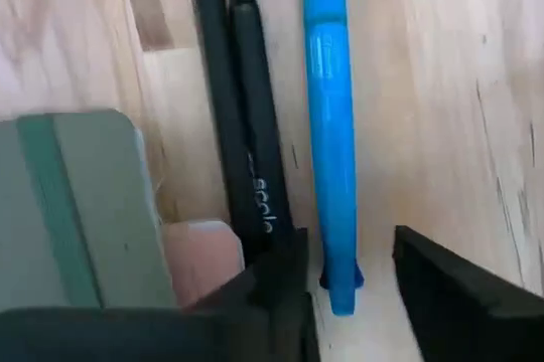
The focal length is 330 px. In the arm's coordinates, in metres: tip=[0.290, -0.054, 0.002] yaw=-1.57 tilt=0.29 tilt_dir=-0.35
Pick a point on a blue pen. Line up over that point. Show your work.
Blue pen: pixel (330, 151)
Going straight down, the gripper lands at: (350, 239)
Error right in the picture ≈ -0.008 m
Error up in the picture ≈ 0.029 m
Picture right, in the arm's axes = (cos(yaw), sin(yaw)) = (cos(-1.57), sin(-1.57)) = (0.001, -1.000)
Picture up, in the arm's axes = (-sin(yaw), cos(yaw)) = (1.000, 0.001)
Move = error right × picture right + error up × picture up = -0.008 × (0.001, -1.000) + 0.029 × (1.000, 0.001) = (0.029, 0.008) m
Goal = tip + move = (0.290, -0.054) + (0.029, 0.008) = (0.319, -0.046) m
Distance to move = √(0.029² + 0.008²) = 0.030 m
Lined up before moving (within 0.02 m)? 0.030 ≥ 0.02, so no
